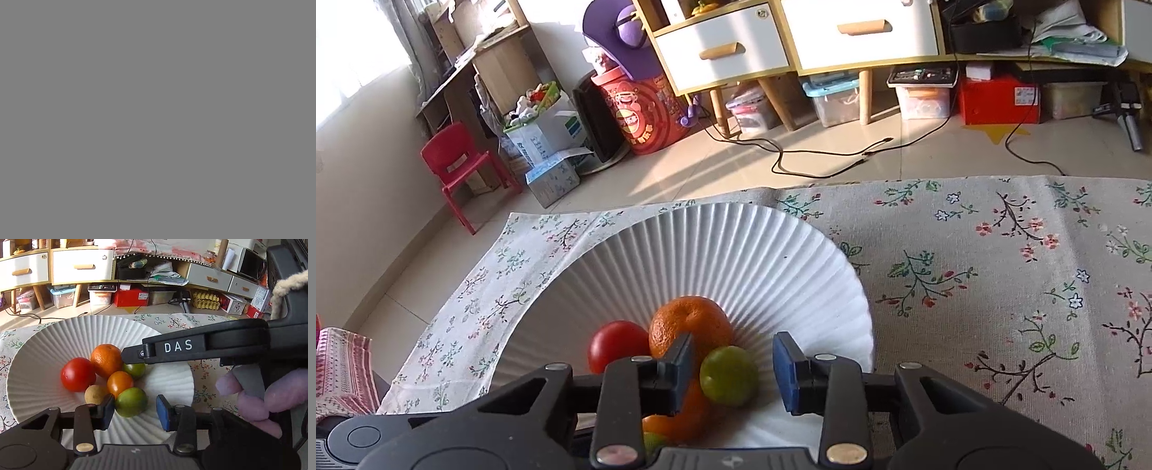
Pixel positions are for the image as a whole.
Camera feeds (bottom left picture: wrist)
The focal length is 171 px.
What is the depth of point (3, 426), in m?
0.135
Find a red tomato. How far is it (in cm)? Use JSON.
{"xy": [78, 374], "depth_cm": 16.8}
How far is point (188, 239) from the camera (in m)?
1.101
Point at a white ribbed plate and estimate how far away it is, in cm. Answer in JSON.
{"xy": [54, 349], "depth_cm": 20.2}
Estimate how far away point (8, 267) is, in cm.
66.0
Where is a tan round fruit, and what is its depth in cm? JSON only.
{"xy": [95, 394], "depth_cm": 16.2}
